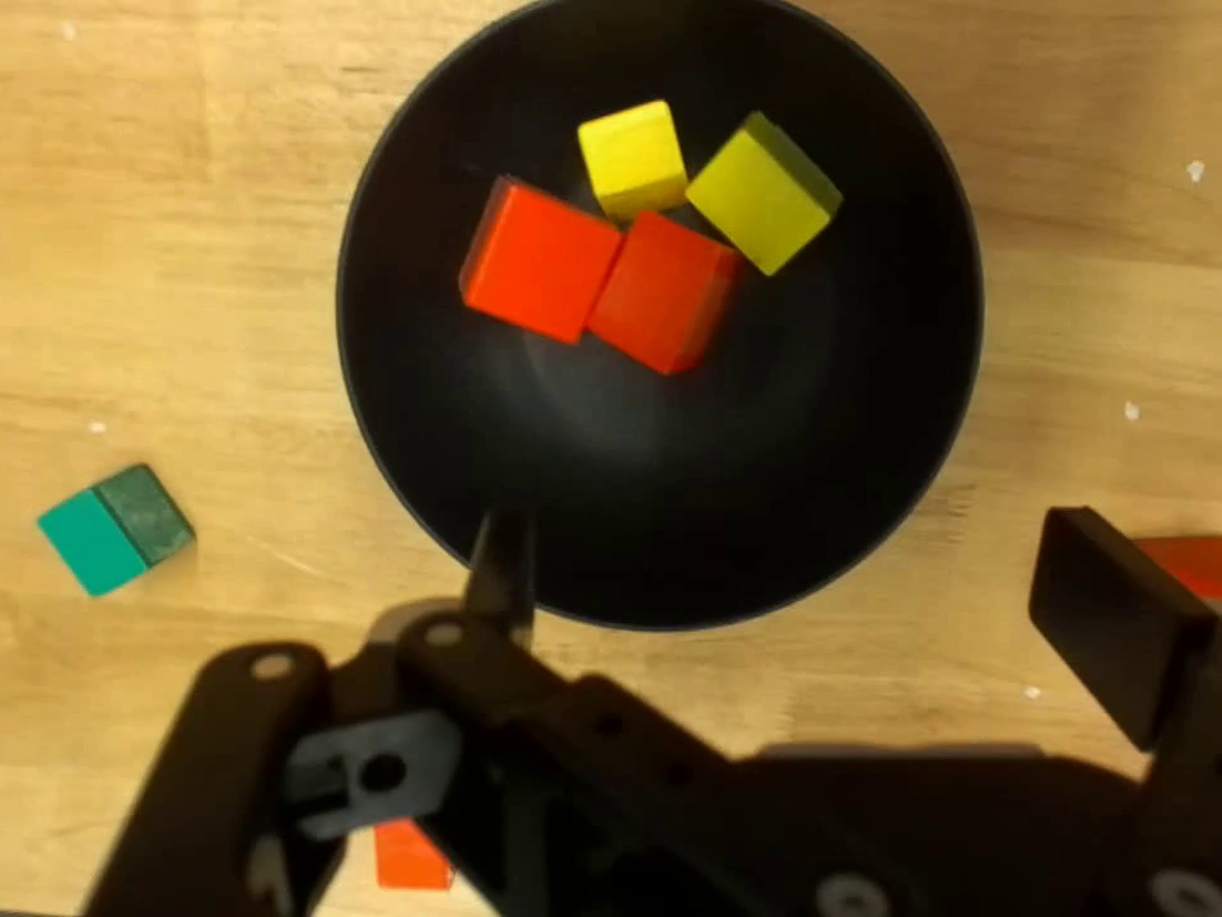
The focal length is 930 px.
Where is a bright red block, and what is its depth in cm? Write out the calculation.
Position in the image: (665, 297)
Endpoints: (635, 358), (694, 232)
Span in the image = √((694 - 635)² + (358 - 232)²) = 139 px
Real span ≈ 4.1 cm
Depth = focal length · real span / span in the image = 930 · 4.1 / 139 = 27.4 cm
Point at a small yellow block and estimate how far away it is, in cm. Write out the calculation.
Position in the image: (766, 195)
Endpoints: (719, 150), (810, 239)
Span in the image = √((810 - 719)² + (239 - 150)²) = 127 px
Real span ≈ 3.7 cm
Depth = focal length · real span / span in the image = 930 · 3.7 / 127 = 27.1 cm
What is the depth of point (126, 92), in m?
0.30
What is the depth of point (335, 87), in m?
0.30
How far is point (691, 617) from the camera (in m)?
0.26
